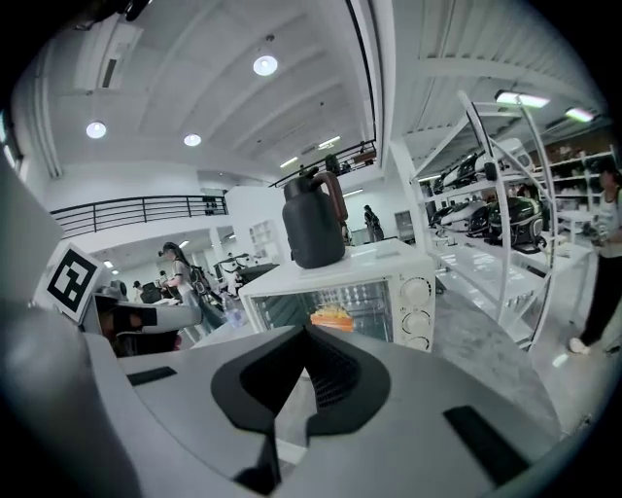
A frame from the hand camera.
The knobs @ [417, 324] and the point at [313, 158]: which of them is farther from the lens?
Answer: the point at [313, 158]
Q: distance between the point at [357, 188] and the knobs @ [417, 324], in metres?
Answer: 5.352 m
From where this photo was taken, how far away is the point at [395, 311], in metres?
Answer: 0.230 m
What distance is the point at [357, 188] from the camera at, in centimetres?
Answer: 473.6 cm
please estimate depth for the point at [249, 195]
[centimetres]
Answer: 450.4 cm
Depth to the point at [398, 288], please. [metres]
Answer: 0.219 m
